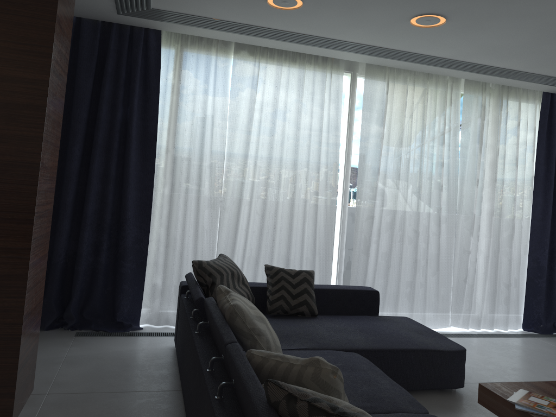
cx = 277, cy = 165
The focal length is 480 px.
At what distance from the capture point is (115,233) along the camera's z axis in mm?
4070

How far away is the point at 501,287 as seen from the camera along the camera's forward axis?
5015mm

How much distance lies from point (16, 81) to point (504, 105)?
460 centimetres

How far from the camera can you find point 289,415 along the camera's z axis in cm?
135

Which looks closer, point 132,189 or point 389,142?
point 132,189

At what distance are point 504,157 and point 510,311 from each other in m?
1.62

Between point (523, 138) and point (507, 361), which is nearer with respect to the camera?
point (507, 361)

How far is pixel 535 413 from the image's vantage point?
2.15 m

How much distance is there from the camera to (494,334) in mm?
4812

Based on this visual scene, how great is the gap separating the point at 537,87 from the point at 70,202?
465cm

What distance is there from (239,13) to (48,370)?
2.76m

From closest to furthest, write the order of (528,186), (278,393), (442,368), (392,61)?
1. (278,393)
2. (442,368)
3. (392,61)
4. (528,186)

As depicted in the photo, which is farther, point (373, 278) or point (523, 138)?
point (523, 138)

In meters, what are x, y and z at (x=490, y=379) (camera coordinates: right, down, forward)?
(1.56, 1.57, 3.52)

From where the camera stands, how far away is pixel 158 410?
2628 millimetres

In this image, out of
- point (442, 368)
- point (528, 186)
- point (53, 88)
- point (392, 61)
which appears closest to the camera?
point (53, 88)

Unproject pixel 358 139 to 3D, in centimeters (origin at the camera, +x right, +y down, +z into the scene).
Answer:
(82, -27, 487)

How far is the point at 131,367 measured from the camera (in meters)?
3.19

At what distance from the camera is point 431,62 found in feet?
14.5

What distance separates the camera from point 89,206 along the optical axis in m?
3.92

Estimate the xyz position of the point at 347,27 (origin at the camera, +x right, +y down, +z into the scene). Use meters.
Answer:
(0.54, -1.07, 3.71)

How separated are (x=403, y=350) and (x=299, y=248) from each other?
5.17ft

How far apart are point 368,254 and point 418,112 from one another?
1.51m
